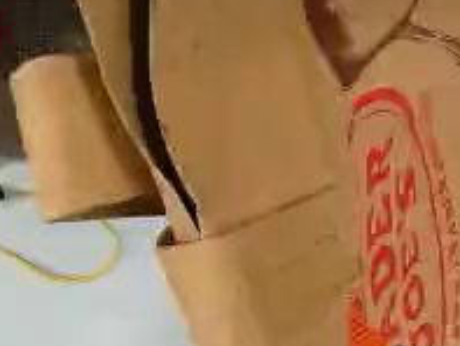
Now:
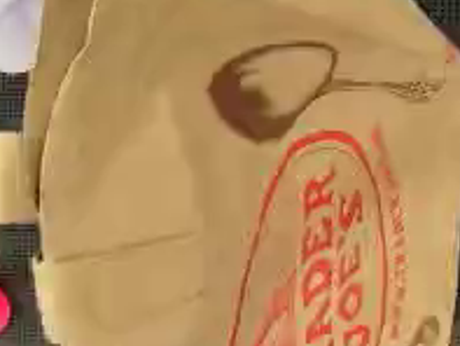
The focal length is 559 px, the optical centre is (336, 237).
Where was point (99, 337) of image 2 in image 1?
moved
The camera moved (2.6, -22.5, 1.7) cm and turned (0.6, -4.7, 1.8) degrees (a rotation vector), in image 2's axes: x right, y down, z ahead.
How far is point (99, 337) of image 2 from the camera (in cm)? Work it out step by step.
In image 1: it moved, so can't triangulate
Depth by eye ≈ 15.1 cm
